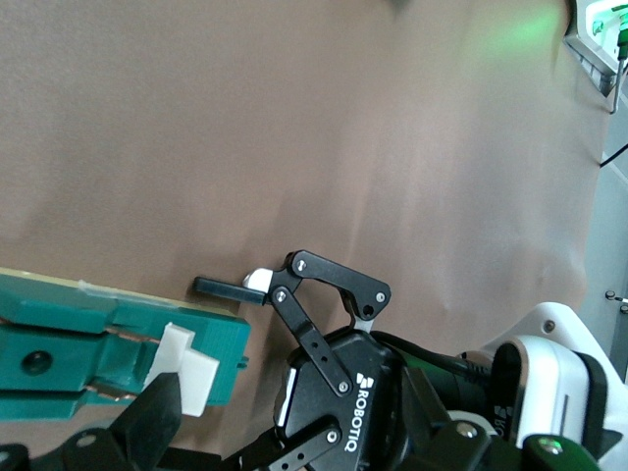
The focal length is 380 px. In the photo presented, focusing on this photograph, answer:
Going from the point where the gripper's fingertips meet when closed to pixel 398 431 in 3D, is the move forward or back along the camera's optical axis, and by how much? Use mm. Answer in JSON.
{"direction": "forward", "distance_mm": 26}

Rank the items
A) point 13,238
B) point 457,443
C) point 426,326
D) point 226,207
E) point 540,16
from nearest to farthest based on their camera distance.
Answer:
point 457,443 < point 13,238 < point 226,207 < point 426,326 < point 540,16

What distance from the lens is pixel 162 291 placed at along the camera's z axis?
0.643 feet

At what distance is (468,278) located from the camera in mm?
370

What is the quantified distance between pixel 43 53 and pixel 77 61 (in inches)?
0.46

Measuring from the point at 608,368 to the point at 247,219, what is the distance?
0.191m

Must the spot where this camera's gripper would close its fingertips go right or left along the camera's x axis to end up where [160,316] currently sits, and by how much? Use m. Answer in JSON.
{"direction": "left", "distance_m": 0.057}

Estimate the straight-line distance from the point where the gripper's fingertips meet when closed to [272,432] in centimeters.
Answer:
6.1

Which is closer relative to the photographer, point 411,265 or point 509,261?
point 411,265

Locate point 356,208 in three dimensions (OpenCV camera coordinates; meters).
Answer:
(0.029, -0.020, 0.273)

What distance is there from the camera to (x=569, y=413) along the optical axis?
0.139 m

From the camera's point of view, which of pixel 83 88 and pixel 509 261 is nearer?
pixel 83 88

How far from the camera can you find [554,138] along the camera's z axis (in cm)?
45.8

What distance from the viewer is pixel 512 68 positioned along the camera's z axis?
38.3cm

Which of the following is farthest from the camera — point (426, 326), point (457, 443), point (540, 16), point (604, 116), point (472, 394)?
point (604, 116)

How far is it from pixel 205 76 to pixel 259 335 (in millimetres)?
151

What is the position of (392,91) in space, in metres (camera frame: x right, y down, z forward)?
(0.056, -0.108, 0.282)

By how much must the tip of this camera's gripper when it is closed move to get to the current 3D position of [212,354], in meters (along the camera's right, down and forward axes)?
(-0.039, -0.003, 0.018)

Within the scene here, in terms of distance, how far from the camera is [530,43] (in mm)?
400

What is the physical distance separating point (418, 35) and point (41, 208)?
279mm

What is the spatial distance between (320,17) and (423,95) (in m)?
0.110

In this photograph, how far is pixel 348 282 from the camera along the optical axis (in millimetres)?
196

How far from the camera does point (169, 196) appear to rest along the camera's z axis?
19.3 centimetres

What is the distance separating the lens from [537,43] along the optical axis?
16.11 inches

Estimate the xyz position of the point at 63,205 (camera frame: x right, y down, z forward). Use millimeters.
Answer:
(-112, -14, 166)

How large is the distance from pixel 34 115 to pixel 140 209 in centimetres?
5.7

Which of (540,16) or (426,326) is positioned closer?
(426,326)
